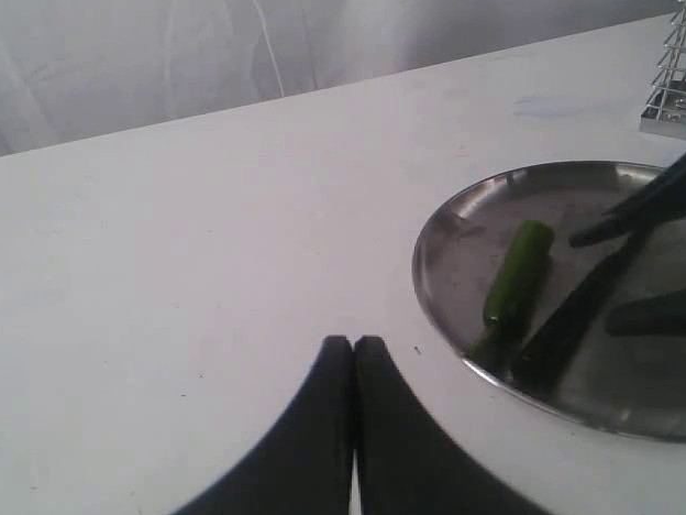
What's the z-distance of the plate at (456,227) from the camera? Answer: 39.8 centimetres.
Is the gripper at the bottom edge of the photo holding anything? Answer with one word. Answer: No
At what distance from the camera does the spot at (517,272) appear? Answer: 33.7 centimetres.
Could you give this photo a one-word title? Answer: Tabletop
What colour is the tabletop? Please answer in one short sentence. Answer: The tabletop is white.
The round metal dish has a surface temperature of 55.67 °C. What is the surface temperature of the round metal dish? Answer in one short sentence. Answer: Its surface temperature is 55.67 °C.
